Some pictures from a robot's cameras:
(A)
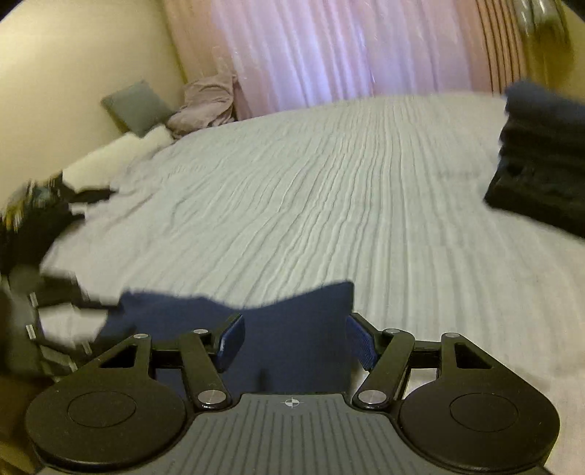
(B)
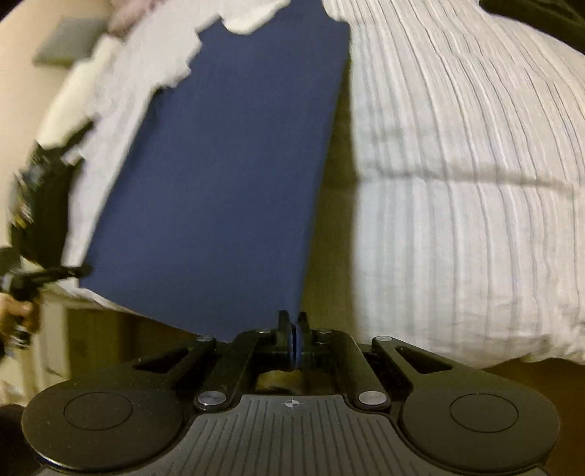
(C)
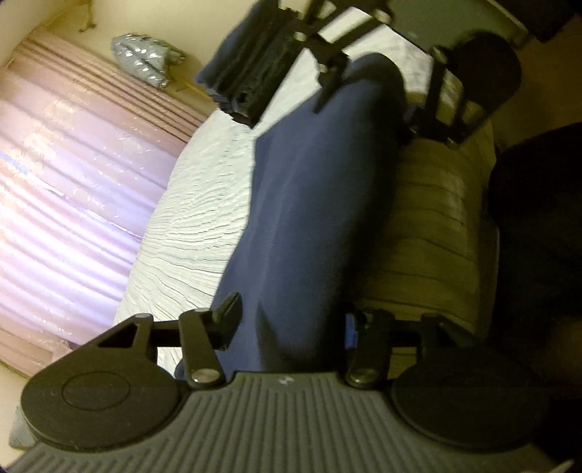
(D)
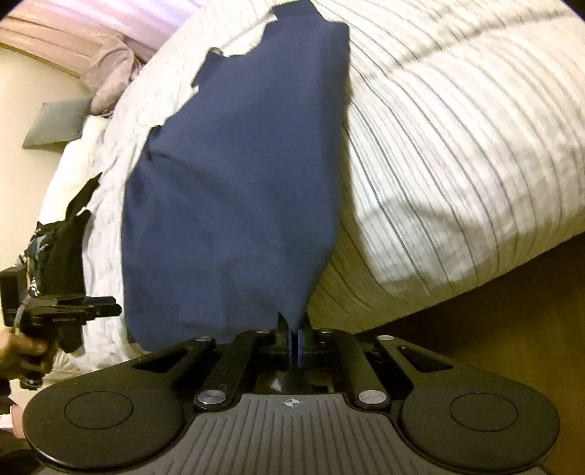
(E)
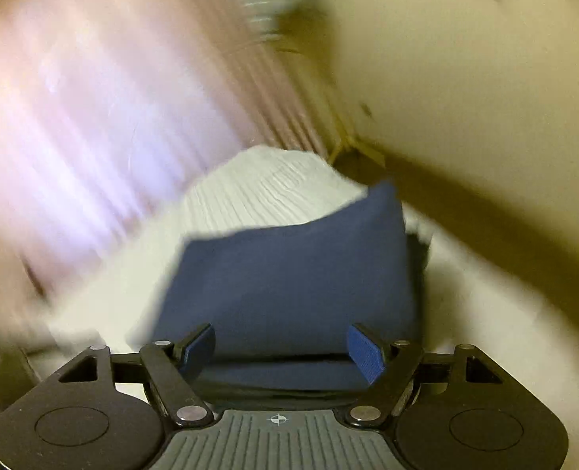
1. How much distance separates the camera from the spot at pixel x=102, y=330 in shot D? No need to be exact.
Approx. 0.5m
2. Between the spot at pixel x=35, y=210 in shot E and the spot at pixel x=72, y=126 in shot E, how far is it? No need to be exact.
Approx. 0.6m
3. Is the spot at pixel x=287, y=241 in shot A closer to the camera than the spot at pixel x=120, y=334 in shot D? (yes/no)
Yes
